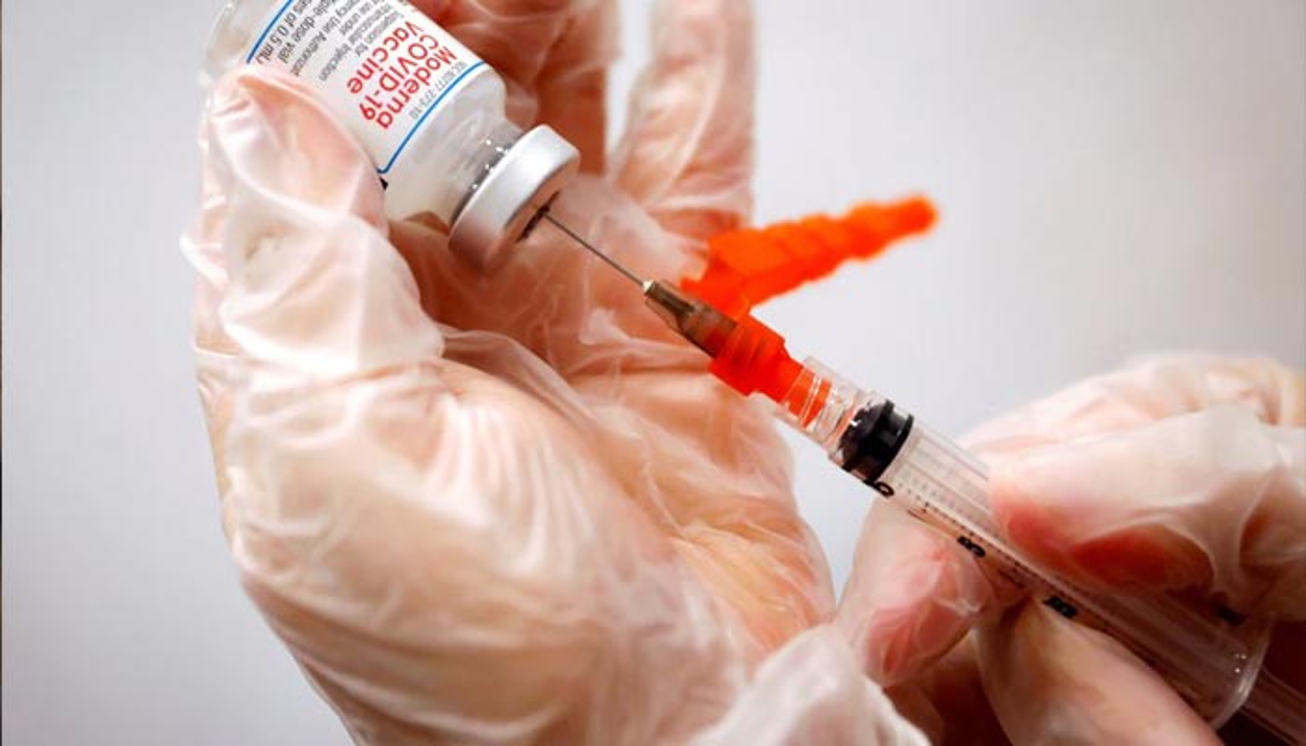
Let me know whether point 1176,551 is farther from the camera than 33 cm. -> no
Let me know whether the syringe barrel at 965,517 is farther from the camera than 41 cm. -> no
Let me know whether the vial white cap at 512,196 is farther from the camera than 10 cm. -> yes
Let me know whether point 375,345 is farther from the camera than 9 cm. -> yes
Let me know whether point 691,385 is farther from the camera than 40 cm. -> no
